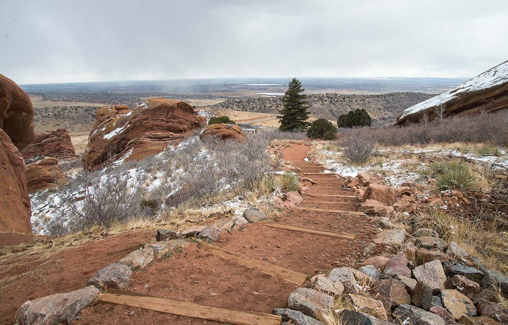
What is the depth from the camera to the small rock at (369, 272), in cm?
302.0
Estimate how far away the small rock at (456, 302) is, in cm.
238.7
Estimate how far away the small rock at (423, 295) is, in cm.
245.9
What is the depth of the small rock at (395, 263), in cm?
304.3
